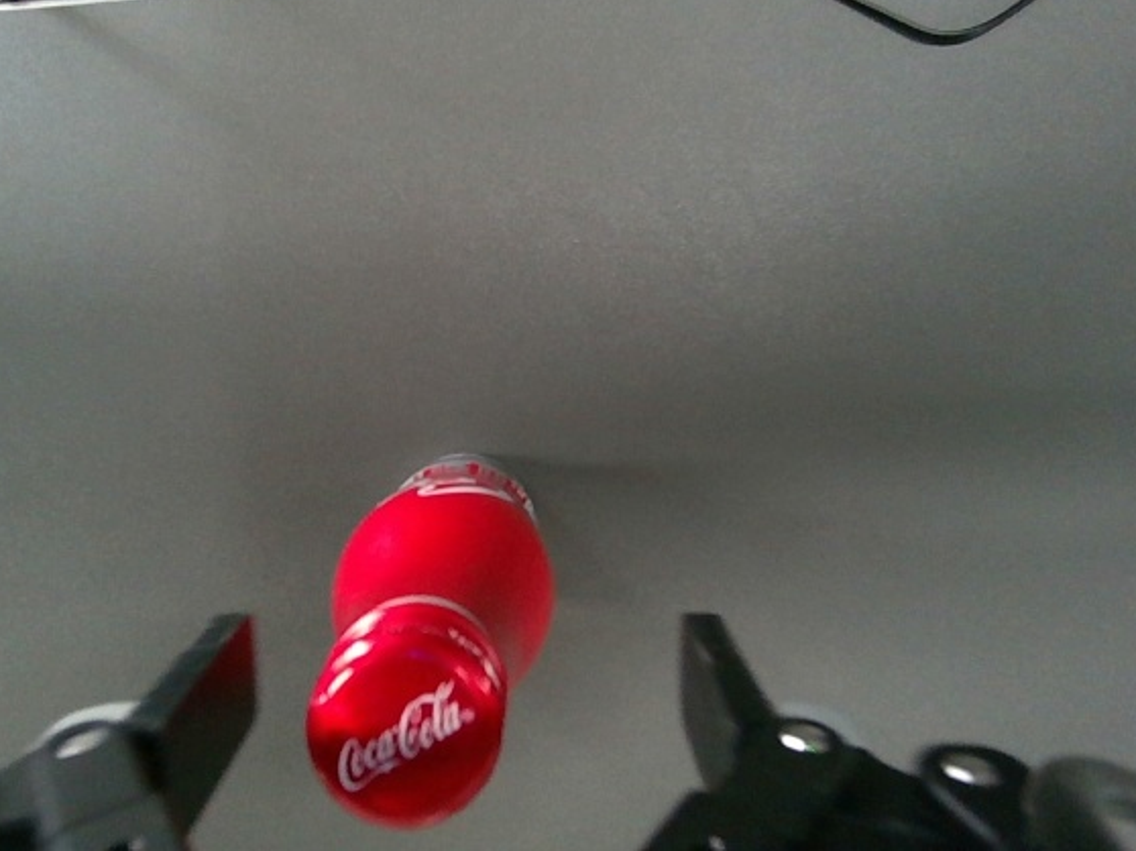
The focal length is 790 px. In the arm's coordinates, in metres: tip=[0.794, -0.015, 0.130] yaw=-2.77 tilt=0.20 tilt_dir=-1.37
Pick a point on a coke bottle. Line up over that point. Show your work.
Coke bottle: at (432, 660)
Where the gripper would land: (458, 633)
Error right in the image: about -0.002 m
Error up in the image: about 0.009 m (measured in the arm's xy plane; from this camera angle, the point appears below the landing spot)
Image right, in the arm's axes = (cos(yaw), sin(yaw)) = (cos(-2.77), sin(-2.77)) = (-0.932, -0.363)
Image up, in the arm's axes = (-sin(yaw), cos(yaw)) = (0.363, -0.932)
Move = error right * image right + error up * image up = -0.002 * (-0.932, -0.363) + 0.009 * (0.363, -0.932) = (0.005, -0.008) m
Target = tip + move = (0.794, -0.015) + (0.005, -0.008) = (0.799, -0.023) m
Length of the move = sqrt(0.005^2 + (-0.008)^2) = 0.009 m
Lined up before moving (within 0.02 m)? 0.009 < 0.02, so yes
